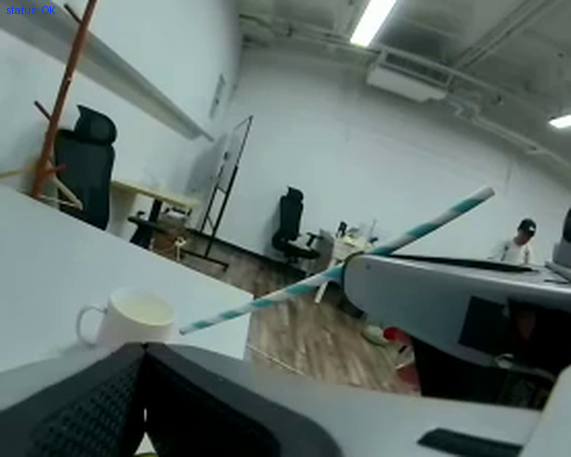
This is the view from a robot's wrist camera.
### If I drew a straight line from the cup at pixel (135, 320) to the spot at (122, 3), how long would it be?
Looks like 1.605 meters.

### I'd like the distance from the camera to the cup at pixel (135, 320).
Roughly 0.298 meters.

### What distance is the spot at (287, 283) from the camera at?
3.852 meters.

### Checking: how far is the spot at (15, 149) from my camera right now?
The camera is 0.941 meters from the spot at (15, 149).

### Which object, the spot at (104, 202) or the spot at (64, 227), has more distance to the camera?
the spot at (104, 202)

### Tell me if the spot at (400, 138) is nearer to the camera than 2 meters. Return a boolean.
false

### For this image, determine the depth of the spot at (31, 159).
Somewhere near 1.071 meters.

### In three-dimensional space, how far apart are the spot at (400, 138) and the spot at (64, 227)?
Approximately 4.513 meters.

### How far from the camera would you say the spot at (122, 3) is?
1.160 meters, roughly.

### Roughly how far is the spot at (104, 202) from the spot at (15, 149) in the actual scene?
Straight line: 0.585 meters.

